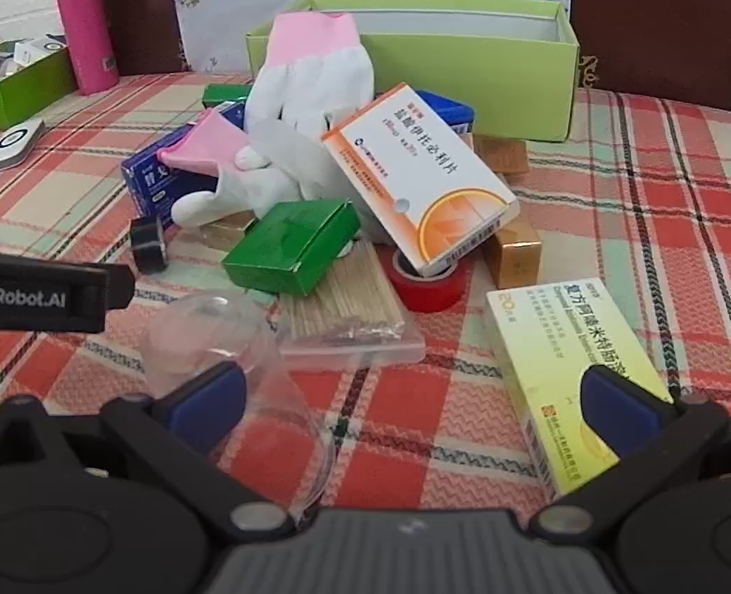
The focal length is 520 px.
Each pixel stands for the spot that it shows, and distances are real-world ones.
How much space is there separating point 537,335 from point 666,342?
8.1 cm

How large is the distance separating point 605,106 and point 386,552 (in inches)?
19.77

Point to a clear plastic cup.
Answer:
[241,347]

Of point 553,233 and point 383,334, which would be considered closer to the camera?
point 383,334

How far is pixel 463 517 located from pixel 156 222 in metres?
0.303

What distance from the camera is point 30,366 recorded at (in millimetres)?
261

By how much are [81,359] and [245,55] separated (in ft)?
1.574

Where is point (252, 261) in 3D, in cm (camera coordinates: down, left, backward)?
(-1.9, 6.2, -28.5)

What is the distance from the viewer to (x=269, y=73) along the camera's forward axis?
0.376 meters

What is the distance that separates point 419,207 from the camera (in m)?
0.278

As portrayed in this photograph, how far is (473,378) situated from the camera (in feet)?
0.808

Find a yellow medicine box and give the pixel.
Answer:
(572, 361)

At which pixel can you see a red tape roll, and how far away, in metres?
[428,284], 0.274 metres

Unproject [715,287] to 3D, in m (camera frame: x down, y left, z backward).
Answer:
(0.000, -0.216, -0.272)

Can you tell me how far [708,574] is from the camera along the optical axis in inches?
1.64

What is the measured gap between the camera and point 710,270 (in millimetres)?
283

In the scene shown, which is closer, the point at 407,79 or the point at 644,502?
the point at 644,502

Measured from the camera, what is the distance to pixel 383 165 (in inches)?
11.60

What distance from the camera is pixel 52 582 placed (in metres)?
0.043

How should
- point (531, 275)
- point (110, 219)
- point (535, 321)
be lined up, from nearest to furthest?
1. point (535, 321)
2. point (531, 275)
3. point (110, 219)
